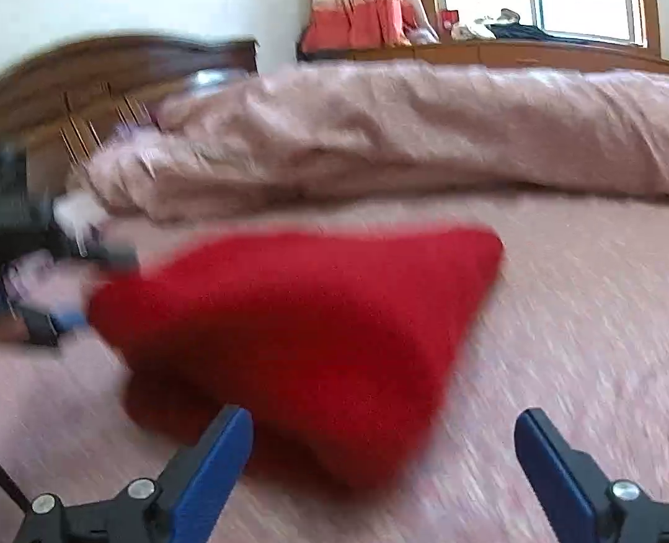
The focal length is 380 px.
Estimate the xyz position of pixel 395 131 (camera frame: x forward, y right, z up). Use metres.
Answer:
(0.446, 0.072, 0.174)

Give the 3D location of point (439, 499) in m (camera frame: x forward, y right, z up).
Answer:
(0.149, 0.047, -0.106)

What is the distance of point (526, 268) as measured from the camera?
1.013 feet

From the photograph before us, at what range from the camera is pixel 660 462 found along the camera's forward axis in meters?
0.122

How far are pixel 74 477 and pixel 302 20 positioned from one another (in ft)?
8.978

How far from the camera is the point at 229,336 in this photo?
165 millimetres

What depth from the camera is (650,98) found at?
35.4 cm

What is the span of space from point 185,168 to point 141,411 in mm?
459

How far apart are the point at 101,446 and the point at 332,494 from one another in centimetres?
17.4

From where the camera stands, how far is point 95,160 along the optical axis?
3.010 ft

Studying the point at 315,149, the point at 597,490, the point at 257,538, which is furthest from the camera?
the point at 315,149

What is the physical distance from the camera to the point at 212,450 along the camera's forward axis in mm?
87

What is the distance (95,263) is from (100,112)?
1327 millimetres

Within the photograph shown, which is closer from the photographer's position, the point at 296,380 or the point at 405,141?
the point at 296,380

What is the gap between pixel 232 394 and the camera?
0.172m

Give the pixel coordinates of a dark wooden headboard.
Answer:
(56, 83)

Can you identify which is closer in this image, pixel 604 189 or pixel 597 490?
pixel 597 490

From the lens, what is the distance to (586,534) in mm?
52

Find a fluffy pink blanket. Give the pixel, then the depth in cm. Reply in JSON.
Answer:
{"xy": [459, 132], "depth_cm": 43.0}
